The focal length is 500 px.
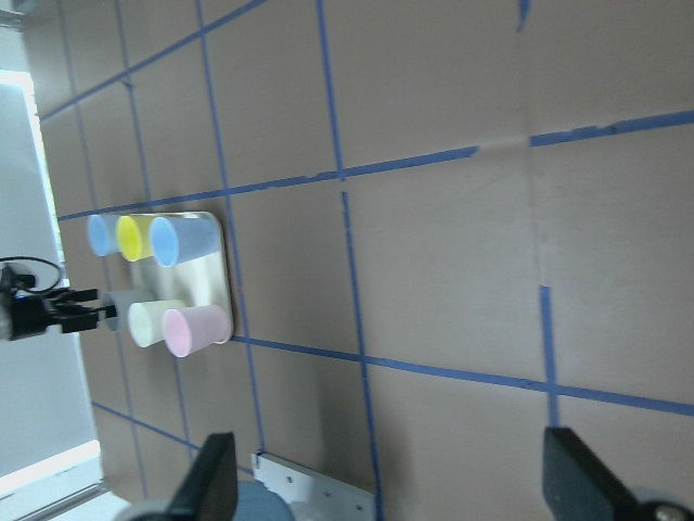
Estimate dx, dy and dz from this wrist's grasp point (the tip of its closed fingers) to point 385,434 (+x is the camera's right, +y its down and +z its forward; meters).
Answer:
(0.035, 0.167, 0.490)

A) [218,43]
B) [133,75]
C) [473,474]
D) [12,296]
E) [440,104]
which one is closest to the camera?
[440,104]

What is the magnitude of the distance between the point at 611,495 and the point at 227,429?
2.855 ft

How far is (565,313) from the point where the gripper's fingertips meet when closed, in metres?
0.367

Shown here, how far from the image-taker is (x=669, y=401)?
16.86 inches

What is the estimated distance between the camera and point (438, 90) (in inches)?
20.46

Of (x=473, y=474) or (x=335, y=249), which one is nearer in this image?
(x=473, y=474)

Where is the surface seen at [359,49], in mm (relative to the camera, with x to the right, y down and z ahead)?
(12, -240, 575)

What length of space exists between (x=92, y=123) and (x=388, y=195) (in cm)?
75.7

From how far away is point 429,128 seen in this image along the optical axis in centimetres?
53.4

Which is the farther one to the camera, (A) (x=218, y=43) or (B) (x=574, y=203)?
(A) (x=218, y=43)

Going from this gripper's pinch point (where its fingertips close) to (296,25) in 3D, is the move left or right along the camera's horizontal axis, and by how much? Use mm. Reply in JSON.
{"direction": "left", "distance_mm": 78}

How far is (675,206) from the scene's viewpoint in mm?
402

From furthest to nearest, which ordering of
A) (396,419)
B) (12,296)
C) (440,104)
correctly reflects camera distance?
1. (12,296)
2. (396,419)
3. (440,104)

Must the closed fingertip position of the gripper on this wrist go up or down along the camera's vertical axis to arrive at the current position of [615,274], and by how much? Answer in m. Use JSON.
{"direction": "up", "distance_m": 0.046}

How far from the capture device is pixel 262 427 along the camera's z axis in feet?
2.699

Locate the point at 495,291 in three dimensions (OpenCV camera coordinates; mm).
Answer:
(149, 32, 516)

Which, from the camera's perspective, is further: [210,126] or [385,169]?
[210,126]

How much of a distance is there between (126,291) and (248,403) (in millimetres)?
344

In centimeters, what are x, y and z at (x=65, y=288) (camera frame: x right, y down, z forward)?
(-52.0, 5.1, 92.3)

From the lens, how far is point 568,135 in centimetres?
44.6

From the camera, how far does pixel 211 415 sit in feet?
3.025

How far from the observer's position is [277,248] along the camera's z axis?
0.726 meters

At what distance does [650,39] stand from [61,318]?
2.942 feet

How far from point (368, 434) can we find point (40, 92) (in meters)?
1.095

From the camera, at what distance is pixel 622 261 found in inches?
17.11

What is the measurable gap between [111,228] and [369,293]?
21.18 inches
